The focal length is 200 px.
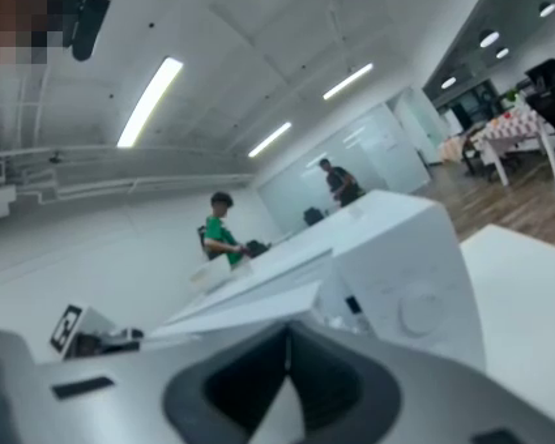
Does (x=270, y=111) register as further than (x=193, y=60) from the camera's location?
Yes

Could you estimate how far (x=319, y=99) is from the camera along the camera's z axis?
4.653m

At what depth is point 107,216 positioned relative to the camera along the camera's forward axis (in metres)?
2.569

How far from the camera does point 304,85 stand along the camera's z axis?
13.200 ft

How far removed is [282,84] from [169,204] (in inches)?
141.75

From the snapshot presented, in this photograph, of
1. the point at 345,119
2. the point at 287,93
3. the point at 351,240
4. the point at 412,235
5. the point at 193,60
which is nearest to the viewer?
the point at 412,235

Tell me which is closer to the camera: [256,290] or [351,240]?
[351,240]

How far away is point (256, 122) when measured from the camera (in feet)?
14.642

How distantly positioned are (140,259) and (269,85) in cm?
421.2

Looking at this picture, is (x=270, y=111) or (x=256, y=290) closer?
(x=256, y=290)

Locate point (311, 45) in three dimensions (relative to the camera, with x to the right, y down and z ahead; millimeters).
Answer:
(632, -3531, 3113)

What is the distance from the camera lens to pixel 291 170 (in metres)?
5.304

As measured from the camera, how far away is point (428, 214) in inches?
4.76

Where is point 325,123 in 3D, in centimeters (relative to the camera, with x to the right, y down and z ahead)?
(123.6, -257.4, 472.3)

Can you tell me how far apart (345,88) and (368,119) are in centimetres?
103.1

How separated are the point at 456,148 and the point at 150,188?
5.202 meters

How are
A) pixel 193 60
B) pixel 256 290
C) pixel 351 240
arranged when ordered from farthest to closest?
pixel 193 60 → pixel 256 290 → pixel 351 240

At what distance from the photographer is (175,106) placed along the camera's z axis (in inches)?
117.65

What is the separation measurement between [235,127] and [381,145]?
369.6cm

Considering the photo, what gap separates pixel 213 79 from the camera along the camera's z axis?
2.898 metres

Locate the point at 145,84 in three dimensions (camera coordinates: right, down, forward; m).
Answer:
(-1.866, -1.931, 2.160)

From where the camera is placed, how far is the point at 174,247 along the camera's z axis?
10.801ft
